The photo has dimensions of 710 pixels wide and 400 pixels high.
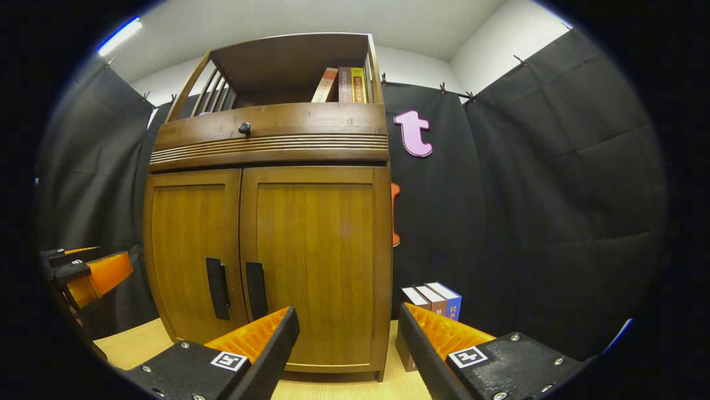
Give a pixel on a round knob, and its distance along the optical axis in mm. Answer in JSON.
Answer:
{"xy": [244, 128], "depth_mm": 373}

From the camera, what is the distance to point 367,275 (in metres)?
0.38

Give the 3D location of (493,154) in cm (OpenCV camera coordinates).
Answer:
(75.1, -28.7, 96.5)

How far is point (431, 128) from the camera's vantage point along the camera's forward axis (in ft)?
3.40

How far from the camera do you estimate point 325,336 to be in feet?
1.16

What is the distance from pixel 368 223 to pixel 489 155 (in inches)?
38.86

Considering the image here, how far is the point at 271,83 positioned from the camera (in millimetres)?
774

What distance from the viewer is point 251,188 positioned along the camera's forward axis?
381mm

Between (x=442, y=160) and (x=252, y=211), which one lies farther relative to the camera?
(x=442, y=160)

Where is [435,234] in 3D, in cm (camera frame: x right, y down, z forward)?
(37.5, 17.7, 93.3)

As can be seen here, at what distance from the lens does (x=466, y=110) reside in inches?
44.41

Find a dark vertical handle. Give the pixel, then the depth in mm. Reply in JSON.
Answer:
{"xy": [218, 288], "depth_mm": 310}

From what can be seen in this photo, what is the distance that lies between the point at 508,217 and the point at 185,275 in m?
1.27

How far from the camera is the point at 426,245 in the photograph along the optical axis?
3.025 ft

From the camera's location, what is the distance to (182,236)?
1.140 ft

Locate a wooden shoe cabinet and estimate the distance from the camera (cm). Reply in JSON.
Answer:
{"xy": [270, 243], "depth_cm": 37.2}

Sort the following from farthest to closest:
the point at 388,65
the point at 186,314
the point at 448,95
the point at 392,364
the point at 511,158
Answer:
the point at 388,65 → the point at 448,95 → the point at 511,158 → the point at 392,364 → the point at 186,314

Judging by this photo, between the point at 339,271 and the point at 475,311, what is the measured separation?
0.99 m

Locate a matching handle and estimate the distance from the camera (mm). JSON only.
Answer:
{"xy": [255, 291], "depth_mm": 332}

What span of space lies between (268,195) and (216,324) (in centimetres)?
36.1

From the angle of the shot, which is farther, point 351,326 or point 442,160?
point 442,160
